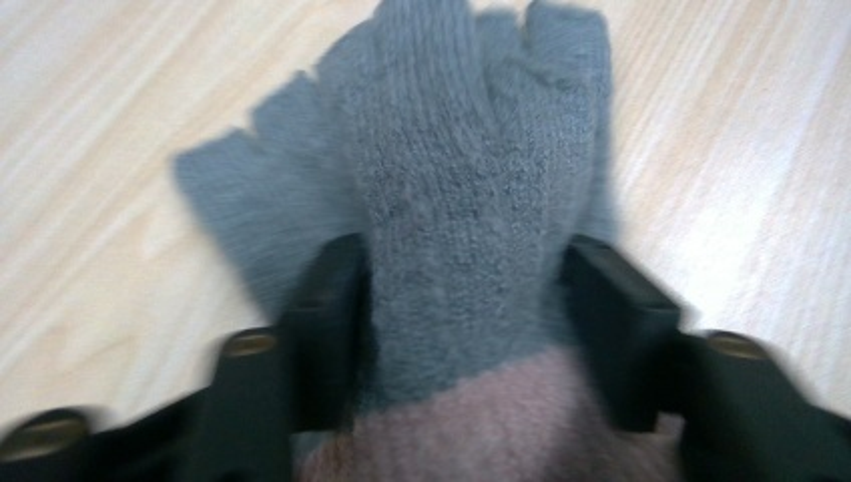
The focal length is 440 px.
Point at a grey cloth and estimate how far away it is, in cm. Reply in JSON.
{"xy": [432, 149], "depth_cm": 9.3}
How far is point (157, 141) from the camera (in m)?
0.138
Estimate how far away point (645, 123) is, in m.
0.124
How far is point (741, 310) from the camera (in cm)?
10.8
